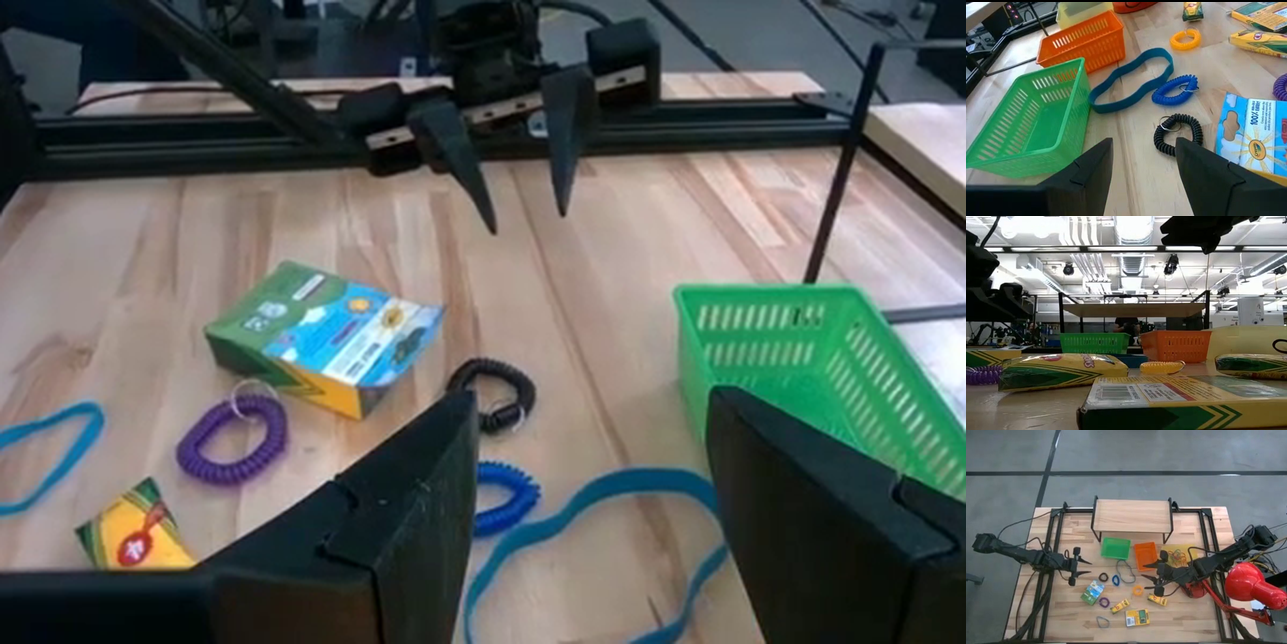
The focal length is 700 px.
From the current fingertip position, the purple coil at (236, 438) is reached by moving 16.7 centimetres left, 12.9 centimetres down and 21.2 centimetres forward.
